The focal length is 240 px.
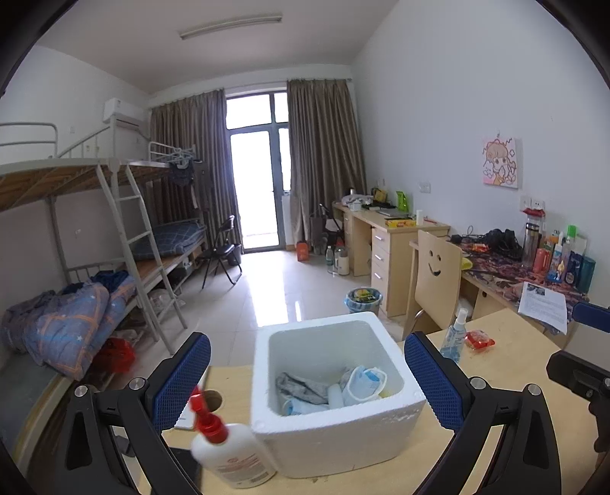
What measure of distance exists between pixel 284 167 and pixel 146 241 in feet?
7.680

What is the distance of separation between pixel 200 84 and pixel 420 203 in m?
3.653

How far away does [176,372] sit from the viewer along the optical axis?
75 mm

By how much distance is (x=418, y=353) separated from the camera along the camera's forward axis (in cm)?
9.3

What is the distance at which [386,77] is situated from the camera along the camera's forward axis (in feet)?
6.378

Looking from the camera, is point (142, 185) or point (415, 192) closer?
point (415, 192)

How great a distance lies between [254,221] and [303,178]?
105.1cm

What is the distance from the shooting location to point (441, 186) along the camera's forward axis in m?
1.620

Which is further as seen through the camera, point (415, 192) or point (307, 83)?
point (307, 83)

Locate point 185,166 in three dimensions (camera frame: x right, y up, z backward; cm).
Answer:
(-137.8, 112.8, -225.0)

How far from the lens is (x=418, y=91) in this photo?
4.947 ft

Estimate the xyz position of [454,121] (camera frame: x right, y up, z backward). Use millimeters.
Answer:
(1094, 1064, -1227)

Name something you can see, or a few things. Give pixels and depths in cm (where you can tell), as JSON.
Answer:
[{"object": "square white foam box", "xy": [339, 434], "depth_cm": 17.9}, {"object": "white looped cord", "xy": [364, 383]}, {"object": "small red packet", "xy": [479, 340], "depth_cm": 40.6}, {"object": "crumpled grey cloth", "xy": [301, 388], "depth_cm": 29.8}]

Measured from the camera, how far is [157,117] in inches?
105.11

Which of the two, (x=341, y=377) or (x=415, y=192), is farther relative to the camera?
(x=415, y=192)

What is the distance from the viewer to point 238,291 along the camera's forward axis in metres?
2.471

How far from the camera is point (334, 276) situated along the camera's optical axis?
272.2 centimetres

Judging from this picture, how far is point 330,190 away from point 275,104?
1685 millimetres
